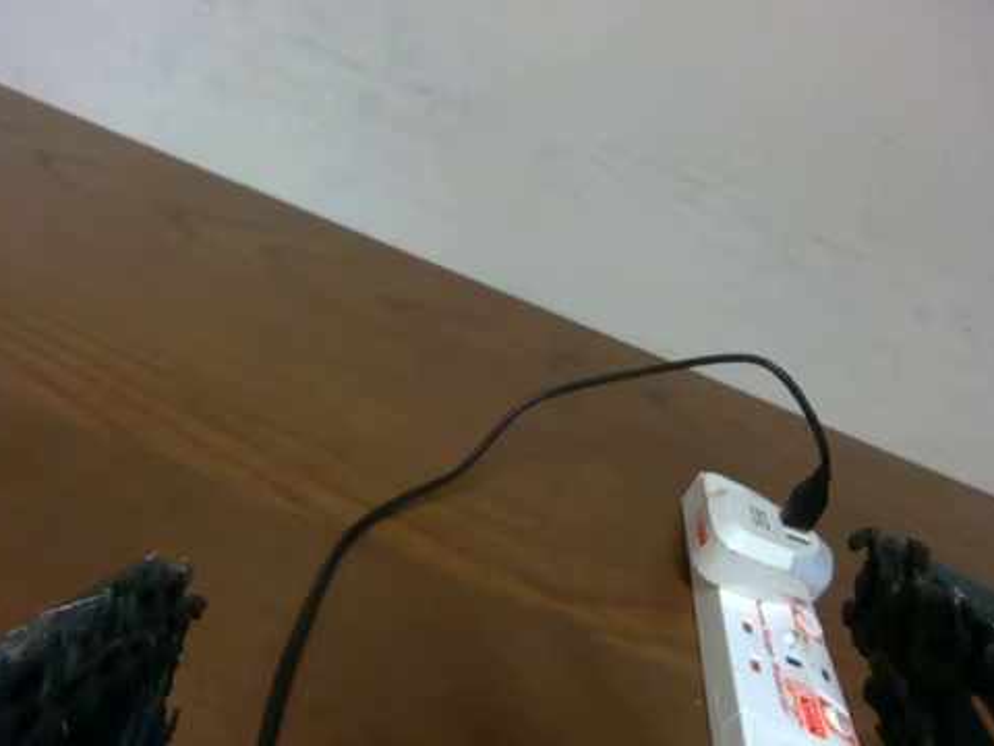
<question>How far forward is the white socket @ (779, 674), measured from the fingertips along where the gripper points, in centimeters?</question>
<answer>14.5</answer>
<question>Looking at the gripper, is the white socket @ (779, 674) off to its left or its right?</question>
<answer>right</answer>
